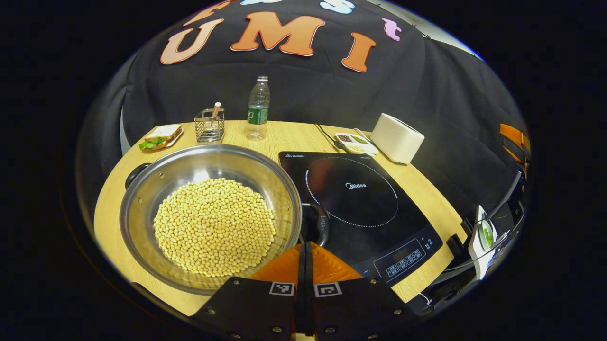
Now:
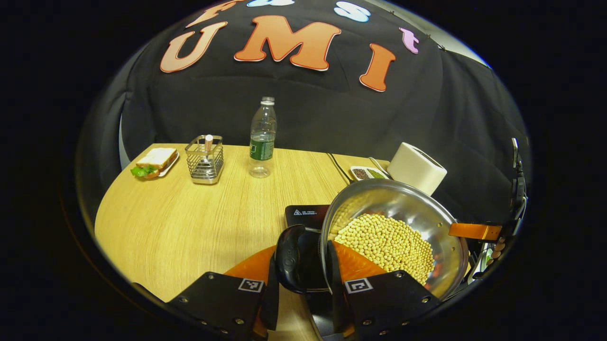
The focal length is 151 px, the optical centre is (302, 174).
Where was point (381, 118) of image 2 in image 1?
[363, 94]
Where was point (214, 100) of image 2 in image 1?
[213, 84]
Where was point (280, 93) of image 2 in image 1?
[271, 75]
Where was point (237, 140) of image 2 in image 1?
[234, 116]
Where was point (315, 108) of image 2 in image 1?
[302, 86]
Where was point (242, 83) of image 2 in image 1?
[237, 68]
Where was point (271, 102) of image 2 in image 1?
[265, 79]
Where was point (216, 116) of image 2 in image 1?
[214, 97]
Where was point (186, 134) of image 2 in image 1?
[186, 116]
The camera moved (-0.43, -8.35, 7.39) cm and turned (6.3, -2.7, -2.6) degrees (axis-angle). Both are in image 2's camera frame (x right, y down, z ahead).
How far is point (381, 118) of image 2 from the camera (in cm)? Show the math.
Match in image 1: (363, 94)
Lens distortion: too large to triangulate
Estimated depth ≈ 61.5 cm
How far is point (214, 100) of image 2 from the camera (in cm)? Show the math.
Match in image 1: (213, 84)
Lens distortion: too large to triangulate
Estimated depth ≈ 45.3 cm
